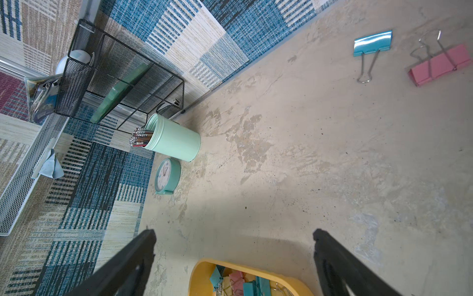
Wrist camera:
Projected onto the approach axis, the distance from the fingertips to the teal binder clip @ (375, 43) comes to 0.270 m.
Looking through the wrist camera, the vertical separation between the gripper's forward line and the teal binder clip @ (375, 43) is 0.108 m up.
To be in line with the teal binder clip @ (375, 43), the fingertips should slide 0.242 m to the right.
